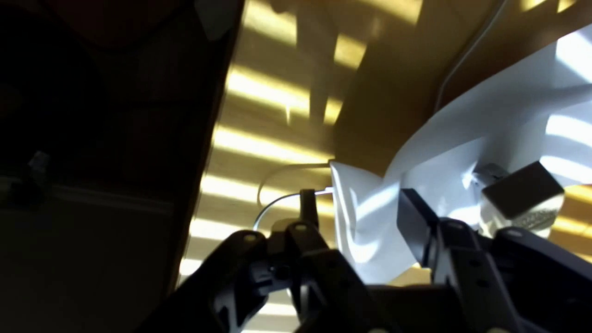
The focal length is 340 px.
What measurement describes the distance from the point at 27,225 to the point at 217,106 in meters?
0.908

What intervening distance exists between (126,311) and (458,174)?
84.3 centimetres

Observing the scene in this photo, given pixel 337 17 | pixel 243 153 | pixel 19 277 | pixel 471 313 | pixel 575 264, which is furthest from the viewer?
pixel 19 277

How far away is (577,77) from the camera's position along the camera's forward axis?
0.196 m

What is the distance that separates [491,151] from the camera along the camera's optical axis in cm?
19.2

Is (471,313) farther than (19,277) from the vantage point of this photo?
No

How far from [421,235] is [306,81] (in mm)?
91

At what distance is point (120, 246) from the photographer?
2.867 feet

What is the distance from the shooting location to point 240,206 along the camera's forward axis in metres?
0.200

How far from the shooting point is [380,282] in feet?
0.661

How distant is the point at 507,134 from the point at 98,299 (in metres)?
0.886

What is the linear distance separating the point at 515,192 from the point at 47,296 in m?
0.915

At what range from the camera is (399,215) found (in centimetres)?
16.8

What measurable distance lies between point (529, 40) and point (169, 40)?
0.814 m

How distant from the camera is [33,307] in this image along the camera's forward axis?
2.372ft

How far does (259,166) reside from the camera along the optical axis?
0.621ft

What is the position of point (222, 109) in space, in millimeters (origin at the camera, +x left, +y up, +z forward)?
(38, 29, 169)

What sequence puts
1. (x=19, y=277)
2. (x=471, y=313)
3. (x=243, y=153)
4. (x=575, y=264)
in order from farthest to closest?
(x=19, y=277) > (x=243, y=153) > (x=575, y=264) > (x=471, y=313)

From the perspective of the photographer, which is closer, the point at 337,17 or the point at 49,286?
the point at 337,17

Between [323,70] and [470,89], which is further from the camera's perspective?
[470,89]

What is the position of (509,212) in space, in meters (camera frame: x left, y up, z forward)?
(-0.104, -0.021, 0.167)

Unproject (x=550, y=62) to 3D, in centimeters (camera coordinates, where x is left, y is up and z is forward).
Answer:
(-14.1, 5.9, 18.9)

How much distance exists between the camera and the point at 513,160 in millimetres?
200
